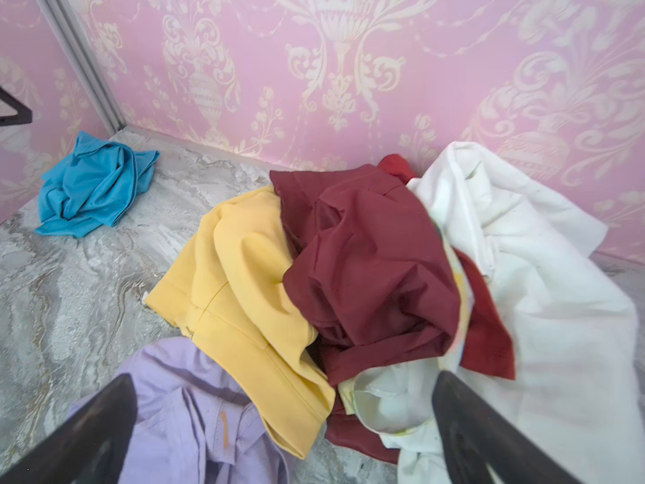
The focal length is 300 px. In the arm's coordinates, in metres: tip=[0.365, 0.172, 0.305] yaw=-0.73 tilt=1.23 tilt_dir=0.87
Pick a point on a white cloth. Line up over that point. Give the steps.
White cloth: at (547, 303)
Going straight down, the gripper lands at: (300, 482)
Offset right in the picture ≈ 0.249 m
Offset up in the picture ≈ 0.113 m
Picture right, in the arm's axes = (cos(yaw), sin(yaw)) = (cos(-0.73), sin(-0.73)) = (0.745, -0.667)
Picture up, in the arm's axes = (-sin(yaw), cos(yaw)) = (0.667, 0.745)
Move = offset right × picture right + offset up × picture up = 0.249 × (0.745, -0.667) + 0.113 × (0.667, 0.745) = (0.261, -0.082) m
Goal = tip + move = (0.365, 0.172) + (0.261, -0.082) = (0.626, 0.090) m
Distance to move = √(0.261² + (-0.082)²) = 0.274 m
Lined up already (within 0.02 m)? 0.274 ≥ 0.02, so no
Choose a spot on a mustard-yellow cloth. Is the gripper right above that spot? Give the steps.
Mustard-yellow cloth: at (236, 290)
Going straight down, the gripper lands at: (300, 482)
Offset right in the picture ≈ -0.058 m
Offset up in the picture ≈ 0.141 m
Picture right, in the arm's axes = (cos(yaw), sin(yaw)) = (cos(-0.73), sin(-0.73)) = (0.745, -0.667)
Picture up, in the arm's axes = (-sin(yaw), cos(yaw)) = (0.667, 0.745)
Move = offset right × picture right + offset up × picture up = -0.058 × (0.745, -0.667) + 0.141 × (0.667, 0.745) = (0.051, 0.144) m
Goal = tip + move = (0.365, 0.172) + (0.051, 0.144) = (0.416, 0.316) m
Distance to move = √(0.051² + 0.144²) = 0.153 m
Lined up (within 0.02 m)? 0.153 ≥ 0.02, so no
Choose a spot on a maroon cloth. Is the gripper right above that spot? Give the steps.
Maroon cloth: at (370, 271)
Going straight down, the gripper lands at: (300, 482)
Offset right in the picture ≈ 0.073 m
Offset up in the picture ≈ 0.123 m
Picture right, in the arm's axes = (cos(yaw), sin(yaw)) = (cos(-0.73), sin(-0.73)) = (0.745, -0.667)
Picture up, in the arm's axes = (-sin(yaw), cos(yaw)) = (0.667, 0.745)
Move = offset right × picture right + offset up × picture up = 0.073 × (0.745, -0.667) + 0.123 × (0.667, 0.745) = (0.136, 0.043) m
Goal = tip + move = (0.365, 0.172) + (0.136, 0.043) = (0.501, 0.215) m
Distance to move = √(0.136² + 0.043²) = 0.143 m
Lined up (within 0.02 m)? 0.143 ≥ 0.02, so no
